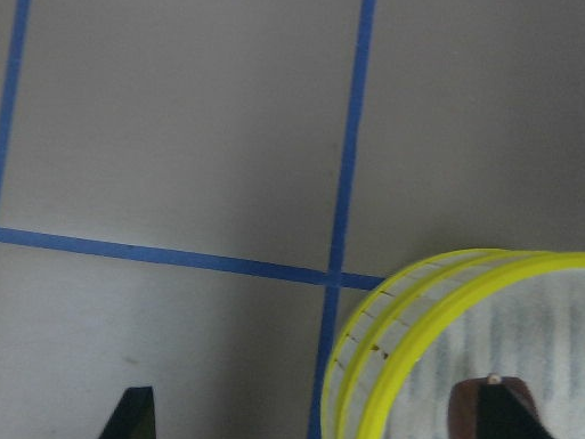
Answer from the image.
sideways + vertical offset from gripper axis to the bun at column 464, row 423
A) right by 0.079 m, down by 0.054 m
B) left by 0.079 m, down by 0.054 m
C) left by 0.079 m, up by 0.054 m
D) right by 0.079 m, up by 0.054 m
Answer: A)
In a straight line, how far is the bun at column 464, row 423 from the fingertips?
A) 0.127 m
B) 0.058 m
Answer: A)
